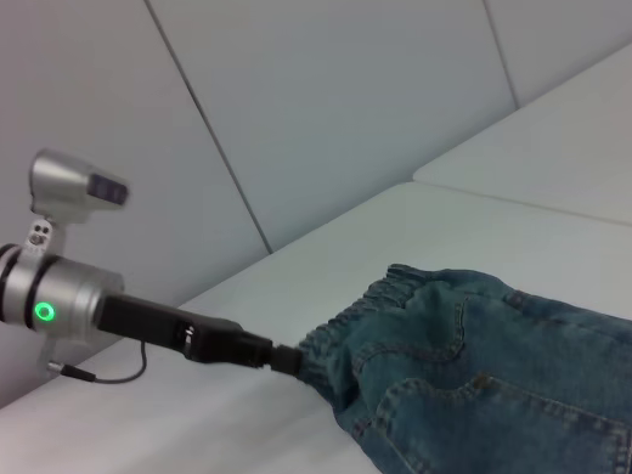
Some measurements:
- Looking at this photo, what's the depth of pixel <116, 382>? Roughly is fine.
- 29 inches
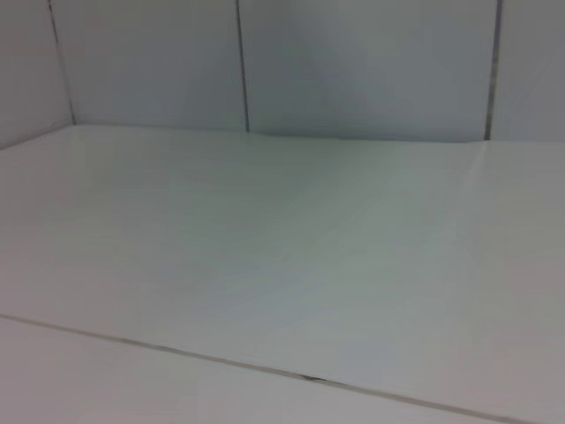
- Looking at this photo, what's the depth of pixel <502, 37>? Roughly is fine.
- 29 inches
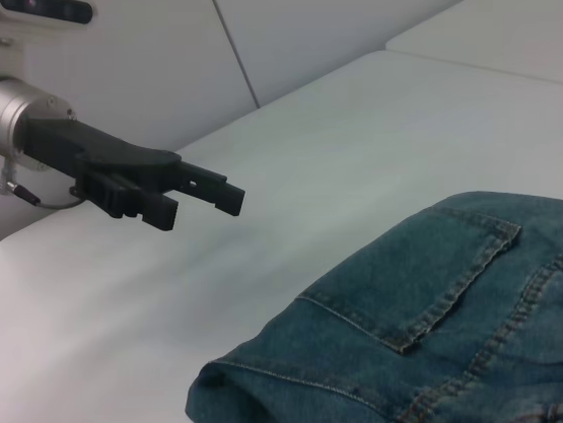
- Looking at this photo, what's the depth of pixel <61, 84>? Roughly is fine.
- 30 inches
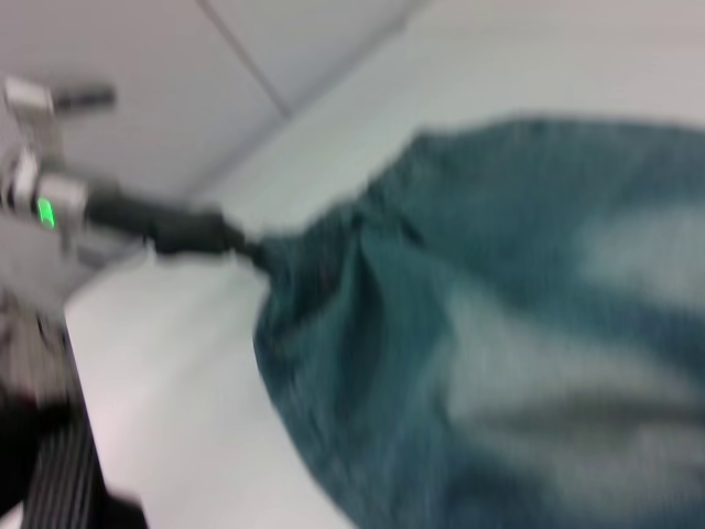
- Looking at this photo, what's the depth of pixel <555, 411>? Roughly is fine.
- 14 inches
